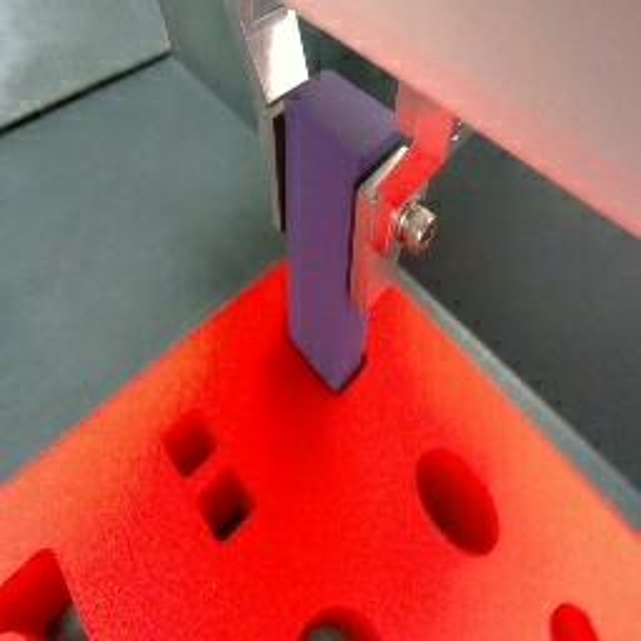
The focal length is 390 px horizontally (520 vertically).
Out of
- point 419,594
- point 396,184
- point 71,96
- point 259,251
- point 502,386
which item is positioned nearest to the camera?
point 396,184

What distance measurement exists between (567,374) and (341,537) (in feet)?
0.541

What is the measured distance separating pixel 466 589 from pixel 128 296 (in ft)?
0.744

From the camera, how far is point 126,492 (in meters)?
0.152

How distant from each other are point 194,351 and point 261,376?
33 millimetres

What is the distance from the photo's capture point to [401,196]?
0.373ft

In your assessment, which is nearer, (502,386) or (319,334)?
(319,334)

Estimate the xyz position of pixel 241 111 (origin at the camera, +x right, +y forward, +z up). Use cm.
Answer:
(-6.4, 34.6, 13.9)

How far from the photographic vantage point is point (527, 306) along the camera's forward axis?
9.24 inches

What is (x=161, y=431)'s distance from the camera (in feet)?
0.537

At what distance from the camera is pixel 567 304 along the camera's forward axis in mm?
220

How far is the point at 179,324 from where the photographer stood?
248mm

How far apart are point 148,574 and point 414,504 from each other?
103mm

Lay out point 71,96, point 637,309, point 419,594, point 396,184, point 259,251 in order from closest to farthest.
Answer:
point 396,184, point 419,594, point 637,309, point 259,251, point 71,96

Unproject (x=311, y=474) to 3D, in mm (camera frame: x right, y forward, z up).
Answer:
(-1, 161, -48)

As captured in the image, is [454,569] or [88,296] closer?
[454,569]

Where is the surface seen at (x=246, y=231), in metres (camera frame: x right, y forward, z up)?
(-0.049, 0.289, 0.049)

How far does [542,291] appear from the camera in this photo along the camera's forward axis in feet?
0.744

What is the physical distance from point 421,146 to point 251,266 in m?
0.180

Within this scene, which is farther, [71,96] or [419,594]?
[71,96]

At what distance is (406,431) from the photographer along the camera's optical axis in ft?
0.567

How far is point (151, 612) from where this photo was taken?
13.5 centimetres

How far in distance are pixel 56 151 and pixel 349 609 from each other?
332mm
